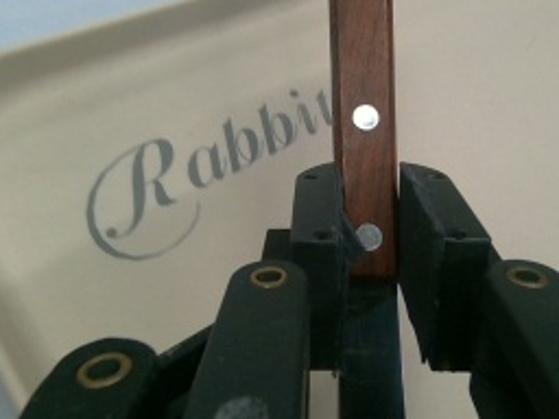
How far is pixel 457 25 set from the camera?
19.4cm

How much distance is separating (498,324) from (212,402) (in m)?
0.041

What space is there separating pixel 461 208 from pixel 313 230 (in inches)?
1.09

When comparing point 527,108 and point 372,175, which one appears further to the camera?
point 527,108

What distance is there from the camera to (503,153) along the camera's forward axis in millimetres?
172

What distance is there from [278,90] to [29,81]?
7.3 centimetres

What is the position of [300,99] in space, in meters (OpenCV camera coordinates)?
(0.007, -0.037, 0.160)

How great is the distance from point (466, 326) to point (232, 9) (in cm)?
13.2

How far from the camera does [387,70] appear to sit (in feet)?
0.322

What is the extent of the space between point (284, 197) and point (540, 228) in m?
0.094

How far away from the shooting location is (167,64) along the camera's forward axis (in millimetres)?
154

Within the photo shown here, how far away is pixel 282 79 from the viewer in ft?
0.529

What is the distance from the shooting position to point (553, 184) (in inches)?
6.73

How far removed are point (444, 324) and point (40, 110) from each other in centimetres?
12.2

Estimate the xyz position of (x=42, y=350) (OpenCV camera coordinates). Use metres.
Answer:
(-0.054, 0.032, 0.114)

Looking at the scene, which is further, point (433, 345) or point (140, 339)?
point (140, 339)

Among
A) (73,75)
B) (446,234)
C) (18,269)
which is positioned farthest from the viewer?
(73,75)

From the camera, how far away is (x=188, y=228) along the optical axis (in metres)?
0.134

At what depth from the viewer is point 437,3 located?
0.197 metres

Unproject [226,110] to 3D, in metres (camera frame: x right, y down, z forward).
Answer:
(-0.017, -0.032, 0.152)

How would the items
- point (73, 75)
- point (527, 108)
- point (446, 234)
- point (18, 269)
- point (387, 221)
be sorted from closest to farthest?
point (446, 234), point (387, 221), point (18, 269), point (73, 75), point (527, 108)

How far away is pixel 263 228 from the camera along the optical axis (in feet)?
0.455

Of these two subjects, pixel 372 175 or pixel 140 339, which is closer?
pixel 372 175
